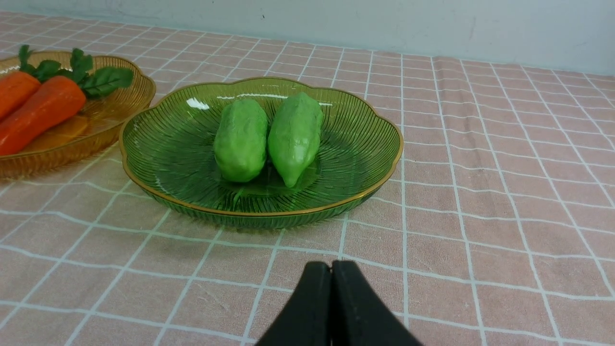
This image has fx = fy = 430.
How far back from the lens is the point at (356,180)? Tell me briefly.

The z-distance from the camera to the point at (356,180) is 0.40 m.

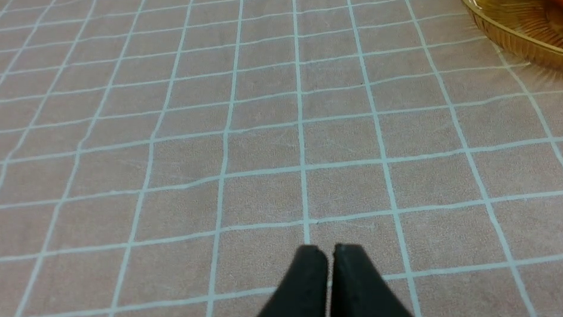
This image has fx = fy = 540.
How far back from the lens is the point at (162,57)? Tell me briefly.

The z-distance from the camera to the point at (162,57) is 0.43 m.

